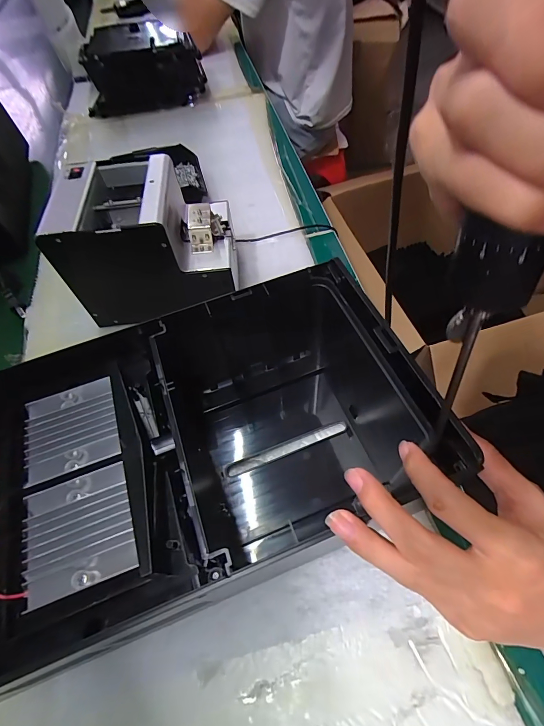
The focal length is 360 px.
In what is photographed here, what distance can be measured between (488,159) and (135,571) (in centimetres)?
25.0

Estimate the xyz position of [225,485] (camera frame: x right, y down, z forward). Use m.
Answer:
(-0.044, 0.114, 0.336)

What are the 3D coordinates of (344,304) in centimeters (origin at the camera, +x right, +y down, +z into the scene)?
(5.5, -4.5, 27.3)

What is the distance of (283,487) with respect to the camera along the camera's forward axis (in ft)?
1.09

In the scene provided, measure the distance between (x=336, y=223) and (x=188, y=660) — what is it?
41.23 inches

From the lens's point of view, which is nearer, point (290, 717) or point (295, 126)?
point (290, 717)

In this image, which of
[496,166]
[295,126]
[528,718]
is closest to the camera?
[496,166]

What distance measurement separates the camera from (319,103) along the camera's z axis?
102.1cm

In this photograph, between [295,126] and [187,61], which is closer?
[187,61]

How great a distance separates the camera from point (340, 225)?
1057mm

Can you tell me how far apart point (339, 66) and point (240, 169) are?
590 mm

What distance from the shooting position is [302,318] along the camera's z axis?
377 millimetres

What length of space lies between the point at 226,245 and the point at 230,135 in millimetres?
399

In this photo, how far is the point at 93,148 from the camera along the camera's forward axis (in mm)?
716

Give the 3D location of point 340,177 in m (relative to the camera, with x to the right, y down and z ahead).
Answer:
(0.241, -0.651, 1.260)

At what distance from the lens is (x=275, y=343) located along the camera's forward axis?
0.39m

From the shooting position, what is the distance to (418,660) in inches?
10.36

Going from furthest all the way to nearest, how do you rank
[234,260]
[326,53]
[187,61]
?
[326,53] → [187,61] → [234,260]

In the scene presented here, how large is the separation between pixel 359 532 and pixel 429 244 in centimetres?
134.4

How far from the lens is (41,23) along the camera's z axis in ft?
3.22

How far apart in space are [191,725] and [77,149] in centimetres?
92.0

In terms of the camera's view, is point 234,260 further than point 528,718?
Yes

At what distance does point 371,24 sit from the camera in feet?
4.42
